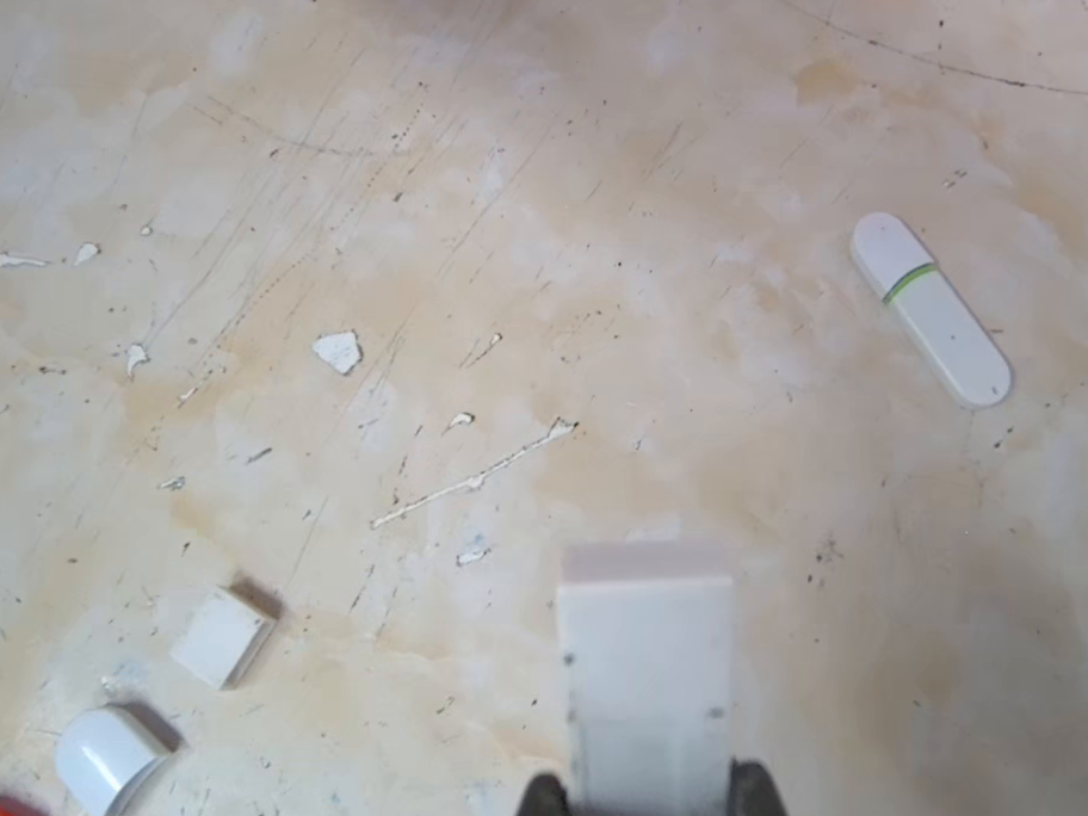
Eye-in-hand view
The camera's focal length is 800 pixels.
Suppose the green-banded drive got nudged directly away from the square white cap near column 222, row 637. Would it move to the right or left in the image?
right
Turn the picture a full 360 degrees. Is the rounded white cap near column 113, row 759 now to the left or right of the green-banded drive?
left
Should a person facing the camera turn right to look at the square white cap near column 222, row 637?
yes
